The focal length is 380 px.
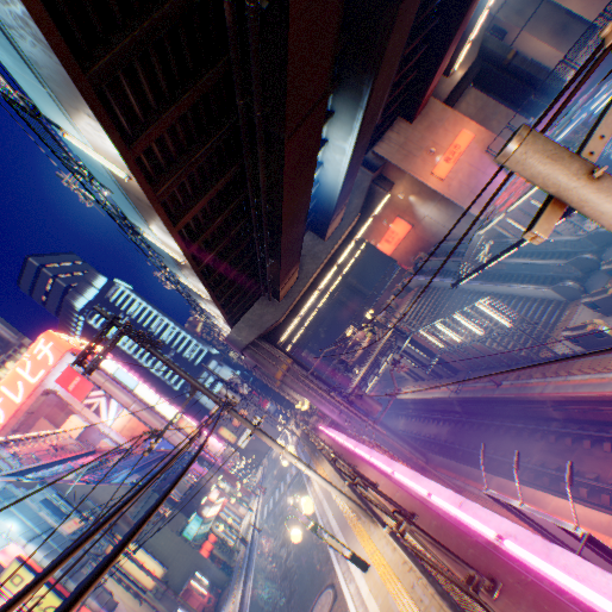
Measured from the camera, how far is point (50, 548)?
54.4 feet

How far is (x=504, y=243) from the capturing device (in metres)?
27.9

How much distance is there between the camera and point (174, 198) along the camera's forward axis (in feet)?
34.6

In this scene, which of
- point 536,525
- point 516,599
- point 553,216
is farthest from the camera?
point 536,525

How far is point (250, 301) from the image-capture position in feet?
81.5

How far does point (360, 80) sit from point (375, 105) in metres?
2.27

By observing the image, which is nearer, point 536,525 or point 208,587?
point 536,525

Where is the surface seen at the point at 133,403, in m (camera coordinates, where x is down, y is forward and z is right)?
(11.99, 44.95, -21.33)

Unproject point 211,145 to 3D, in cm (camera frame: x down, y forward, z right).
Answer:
(-403, 968, -244)

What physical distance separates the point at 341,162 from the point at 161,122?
40.7 feet

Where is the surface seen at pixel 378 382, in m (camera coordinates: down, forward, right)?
(10.79, 53.50, 9.79)

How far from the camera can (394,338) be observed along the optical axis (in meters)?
31.3

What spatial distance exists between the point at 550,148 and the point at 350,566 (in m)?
10.9

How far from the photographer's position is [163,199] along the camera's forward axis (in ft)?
31.0

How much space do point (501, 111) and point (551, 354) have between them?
23.9 metres

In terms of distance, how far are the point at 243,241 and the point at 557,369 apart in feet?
53.3

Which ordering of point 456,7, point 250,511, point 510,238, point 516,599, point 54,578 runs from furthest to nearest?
point 250,511
point 510,238
point 456,7
point 54,578
point 516,599

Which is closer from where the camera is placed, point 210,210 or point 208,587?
point 210,210

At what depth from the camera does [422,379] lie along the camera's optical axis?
36565 millimetres

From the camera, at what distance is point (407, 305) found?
30.9 m

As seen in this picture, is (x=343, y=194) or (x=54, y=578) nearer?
(x=54, y=578)

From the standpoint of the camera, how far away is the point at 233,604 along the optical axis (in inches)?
696

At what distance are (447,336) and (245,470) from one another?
126ft
